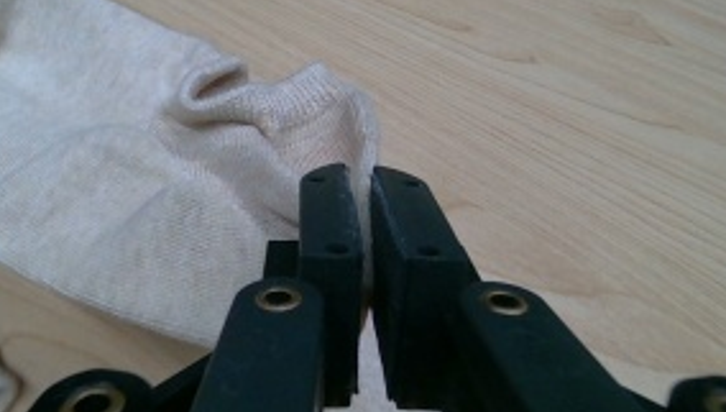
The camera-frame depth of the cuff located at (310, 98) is 4.4 in.
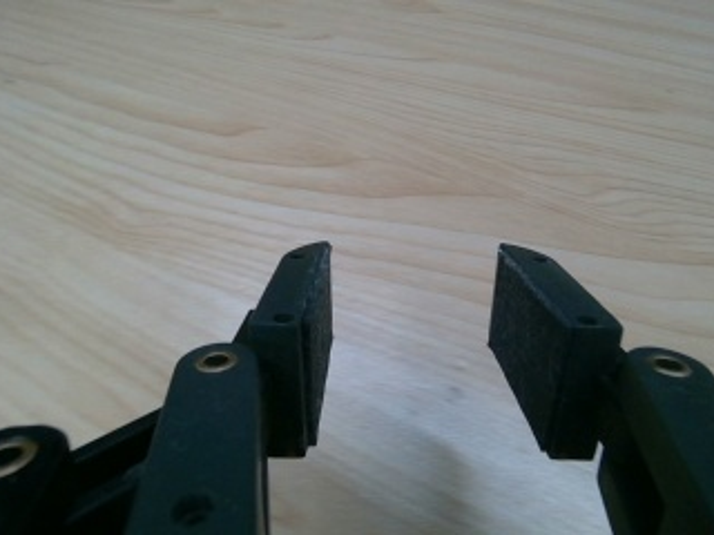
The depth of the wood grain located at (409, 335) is 5.9 in.
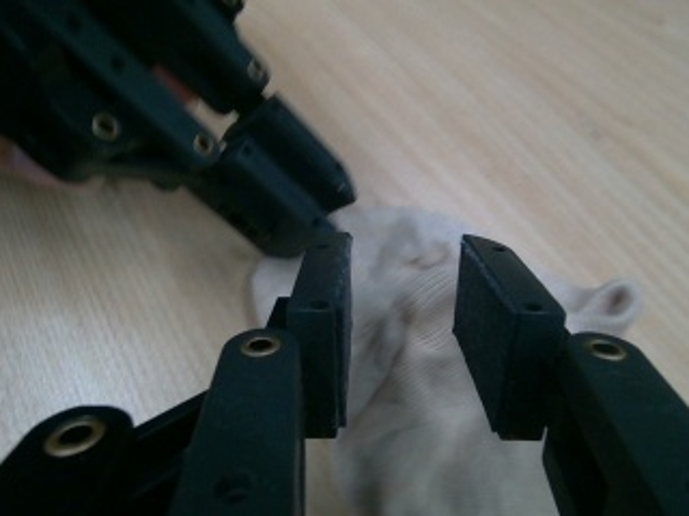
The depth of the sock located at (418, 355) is 5.0 in.
